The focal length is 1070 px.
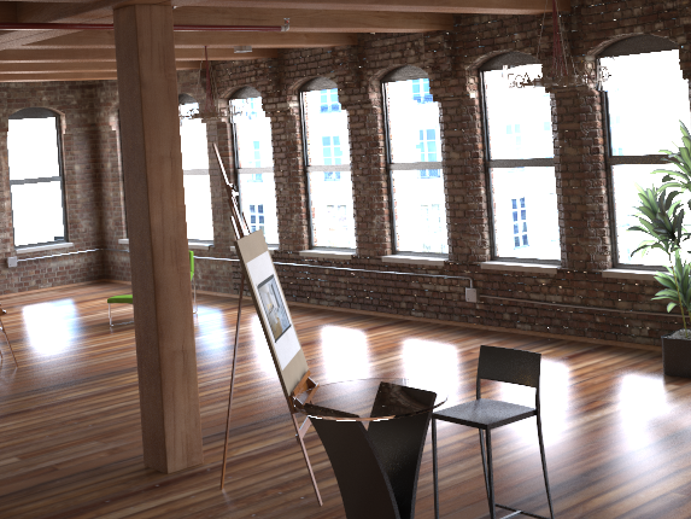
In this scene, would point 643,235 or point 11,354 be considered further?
point 11,354

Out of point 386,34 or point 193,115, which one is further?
point 386,34

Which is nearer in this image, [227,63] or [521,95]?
[521,95]

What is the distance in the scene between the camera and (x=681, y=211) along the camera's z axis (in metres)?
8.55

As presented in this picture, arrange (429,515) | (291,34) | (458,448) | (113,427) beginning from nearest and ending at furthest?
1. (429,515)
2. (458,448)
3. (113,427)
4. (291,34)

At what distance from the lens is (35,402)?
9334mm

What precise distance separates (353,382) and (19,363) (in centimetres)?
656

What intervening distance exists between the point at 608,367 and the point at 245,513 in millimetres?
4129

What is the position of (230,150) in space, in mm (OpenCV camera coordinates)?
(-1558, -1479, 14419)

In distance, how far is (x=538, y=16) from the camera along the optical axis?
32.8 ft

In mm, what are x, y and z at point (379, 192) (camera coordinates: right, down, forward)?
(386, -771, 12298)

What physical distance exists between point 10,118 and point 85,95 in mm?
1249

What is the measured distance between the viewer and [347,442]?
197 inches

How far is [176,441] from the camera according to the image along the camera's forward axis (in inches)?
283

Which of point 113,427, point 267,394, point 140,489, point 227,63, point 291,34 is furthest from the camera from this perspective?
point 227,63

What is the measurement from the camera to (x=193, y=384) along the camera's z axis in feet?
23.8

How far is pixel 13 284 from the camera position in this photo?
52.8 ft

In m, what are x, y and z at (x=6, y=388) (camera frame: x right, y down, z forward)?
(-3.14, 1.18, 9.96)

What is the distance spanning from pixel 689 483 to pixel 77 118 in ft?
40.7

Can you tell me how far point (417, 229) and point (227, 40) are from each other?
10.0ft

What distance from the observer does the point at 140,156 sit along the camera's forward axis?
694cm

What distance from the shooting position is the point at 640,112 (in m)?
9.82

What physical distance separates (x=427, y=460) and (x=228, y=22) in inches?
163
